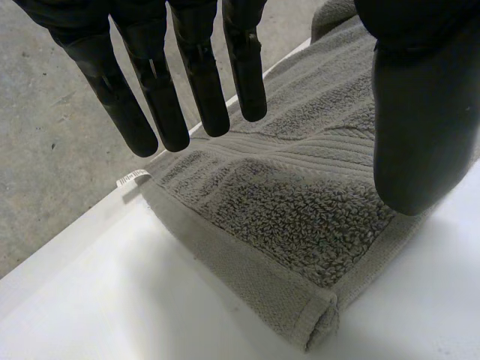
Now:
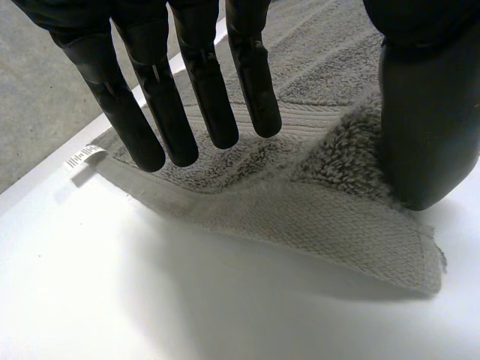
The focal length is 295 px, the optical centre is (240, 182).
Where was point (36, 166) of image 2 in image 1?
[109, 193]
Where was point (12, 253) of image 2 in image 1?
[95, 337]
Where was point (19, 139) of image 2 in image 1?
[94, 162]
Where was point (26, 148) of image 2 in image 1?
[101, 172]
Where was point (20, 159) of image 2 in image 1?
[93, 185]
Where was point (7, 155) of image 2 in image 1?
[80, 180]
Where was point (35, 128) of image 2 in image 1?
[112, 150]
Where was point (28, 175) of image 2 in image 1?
[101, 205]
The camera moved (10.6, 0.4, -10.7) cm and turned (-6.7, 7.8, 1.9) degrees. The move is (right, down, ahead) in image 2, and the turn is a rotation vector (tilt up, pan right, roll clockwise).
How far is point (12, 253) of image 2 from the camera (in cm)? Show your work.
Match in image 1: (95, 337)
Lens distortion: small
Corrected for the turn = (95, 337) rotated by (6.7, -7.8, -1.9) degrees = (56, 311)
Disparity in y = 311 - 253 = 58 px
Pixels from centre = 311 - 182 = 129 px
Depth = (focal length * move down - pixels from centre * move ahead) / disparity = (295 * 0.4 - 129 * (-10.7)) / 58 = (118 - (-1380.3)) / 58 = 1498.3 / 58 = 25.8 cm
